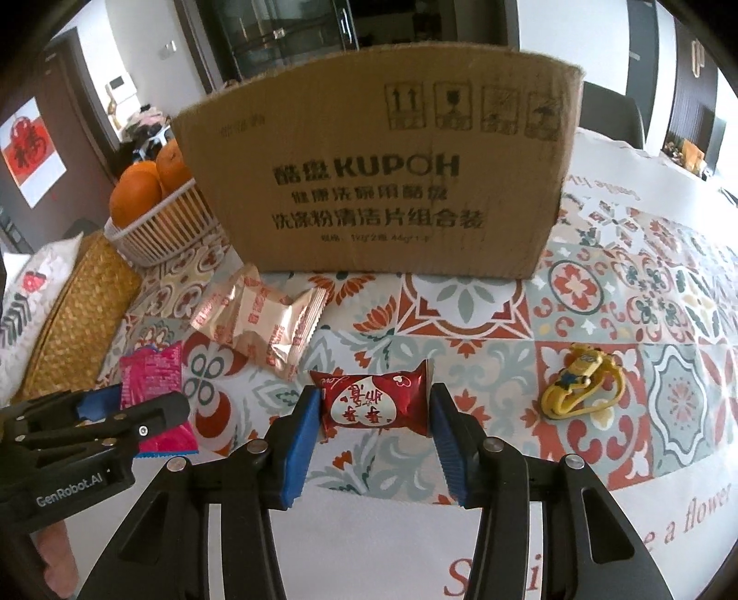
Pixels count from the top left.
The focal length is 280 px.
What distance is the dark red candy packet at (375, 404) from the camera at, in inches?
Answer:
4.3 inches
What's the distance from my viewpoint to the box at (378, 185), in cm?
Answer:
14.1 centimetres
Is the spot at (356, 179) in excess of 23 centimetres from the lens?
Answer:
no
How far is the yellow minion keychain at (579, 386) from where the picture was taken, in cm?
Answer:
11.8 centimetres
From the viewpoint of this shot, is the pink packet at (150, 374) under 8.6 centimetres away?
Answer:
no
